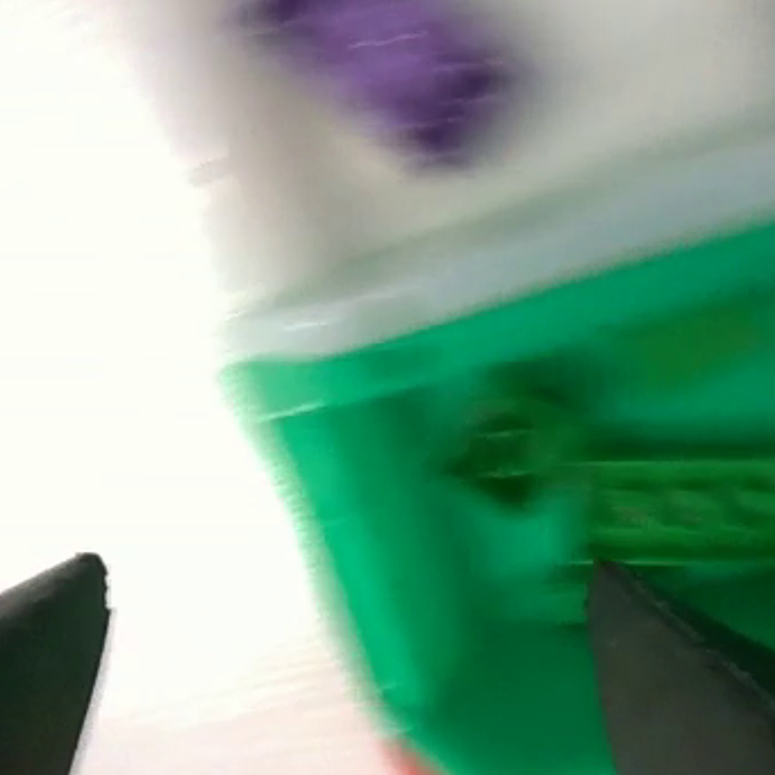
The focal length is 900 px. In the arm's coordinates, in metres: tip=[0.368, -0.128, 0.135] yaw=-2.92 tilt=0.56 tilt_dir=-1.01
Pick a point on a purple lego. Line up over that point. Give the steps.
Purple lego: at (339, 3)
Spot straight below the gripper: (445, 394)
Offset right in the picture ≈ -0.024 m
Offset up in the picture ≈ 0.099 m
Picture right, in the arm's axes = (cos(yaw), sin(yaw)) = (cos(-2.92), sin(-2.92)) = (-0.976, -0.220)
Picture up, in the arm's axes = (-sin(yaw), cos(yaw)) = (0.220, -0.976)
Move = offset right × picture right + offset up × picture up = -0.024 × (-0.976, -0.220) + 0.099 × (0.220, -0.976) = (0.045, -0.091) m
Goal = tip + move = (0.368, -0.128) + (0.045, -0.091) = (0.413, -0.219) m
Distance to move = √(0.045² + (-0.091)²) = 0.102 m
Already lined up (within 0.02 m)? 0.102 ≥ 0.02, so no
